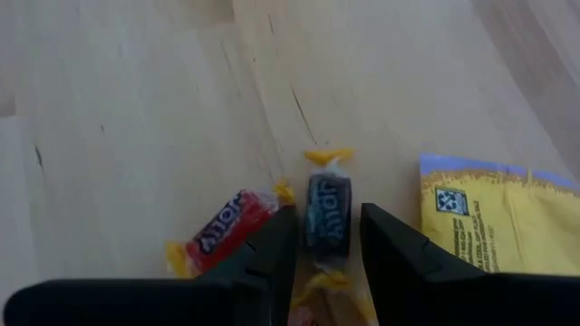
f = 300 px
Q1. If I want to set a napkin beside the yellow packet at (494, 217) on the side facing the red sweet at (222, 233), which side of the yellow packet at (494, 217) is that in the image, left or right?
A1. left

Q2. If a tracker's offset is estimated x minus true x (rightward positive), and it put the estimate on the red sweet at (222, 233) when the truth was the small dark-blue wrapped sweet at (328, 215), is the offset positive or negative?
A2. negative

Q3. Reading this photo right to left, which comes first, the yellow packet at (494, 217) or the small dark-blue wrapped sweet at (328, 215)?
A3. the yellow packet

